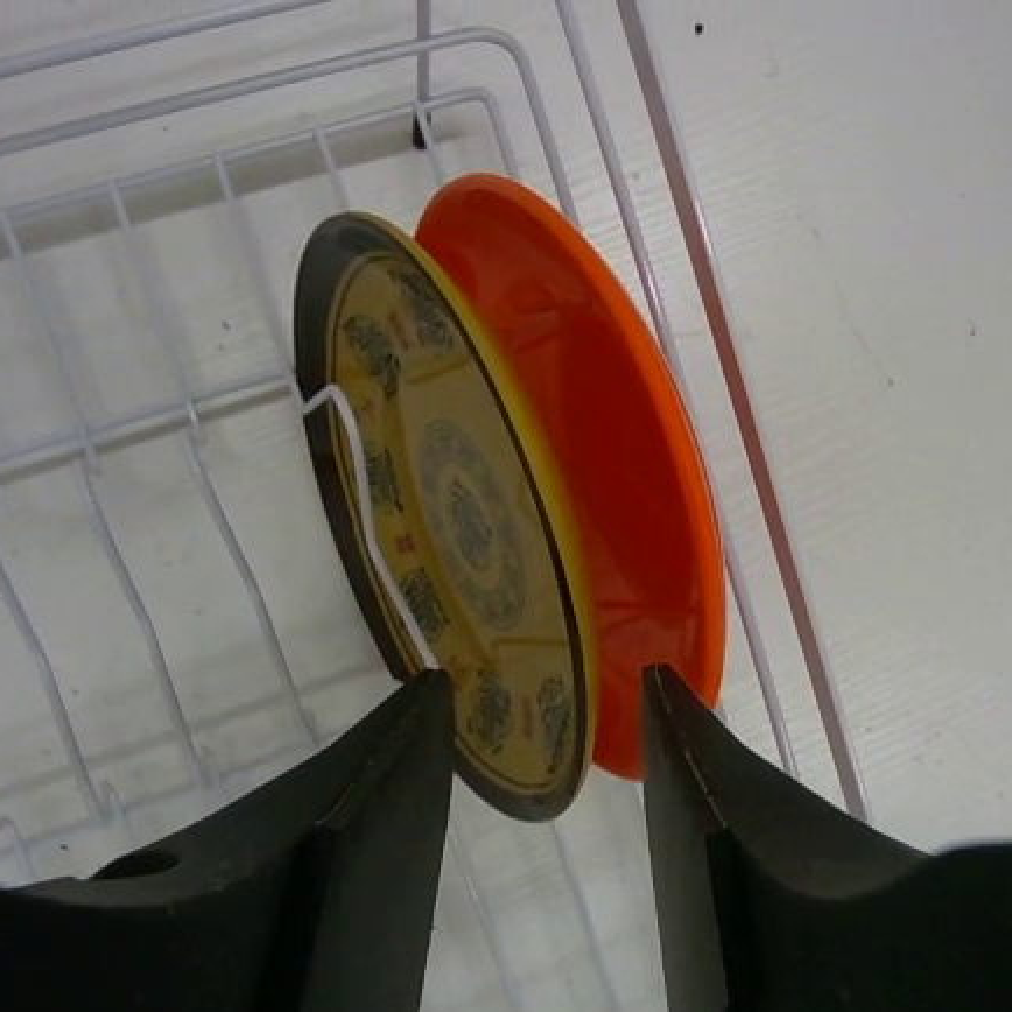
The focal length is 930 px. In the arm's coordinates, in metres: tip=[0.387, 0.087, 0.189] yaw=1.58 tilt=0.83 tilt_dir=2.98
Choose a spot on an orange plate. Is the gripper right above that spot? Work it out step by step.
Orange plate: at (586, 360)
Spot straight below the gripper: (512, 642)
Offset right in the picture: about 0.012 m
Offset up in the picture: about 0.055 m
Picture right, in the arm's axes = (cos(yaw), sin(yaw)) = (cos(1.58), sin(1.58)) = (-0.009, 1.000)
Picture up, in the arm's axes = (-sin(yaw), cos(yaw)) = (-1.000, -0.009)
Move = offset right * picture right + offset up * picture up = 0.012 * (-0.009, 1.000) + 0.055 * (-1.000, -0.009) = (-0.055, 0.012) m
New position = tip + move = (0.387, 0.087) + (-0.055, 0.012) = (0.332, 0.099) m
Length of the move = sqrt((-0.055)^2 + 0.012^2) = 0.056 m
Lined up (within 0.02 m)? 0.056 >= 0.02, so no
